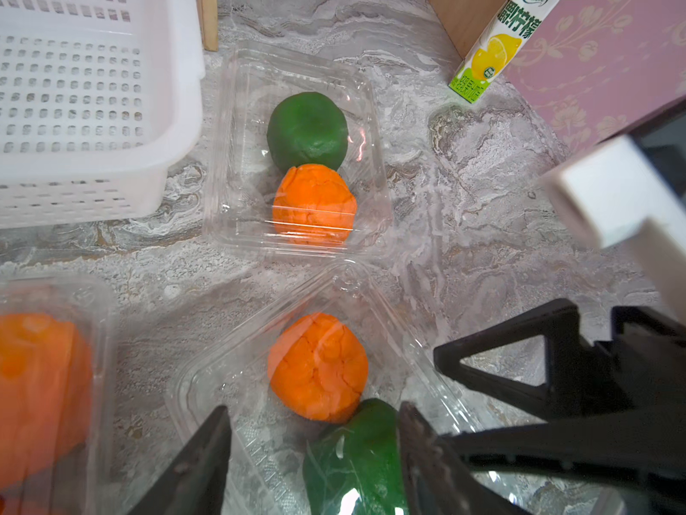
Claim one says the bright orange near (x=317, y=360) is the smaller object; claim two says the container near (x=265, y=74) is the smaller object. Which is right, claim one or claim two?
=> claim one
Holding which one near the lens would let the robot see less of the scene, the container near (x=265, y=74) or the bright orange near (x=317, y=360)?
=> the container
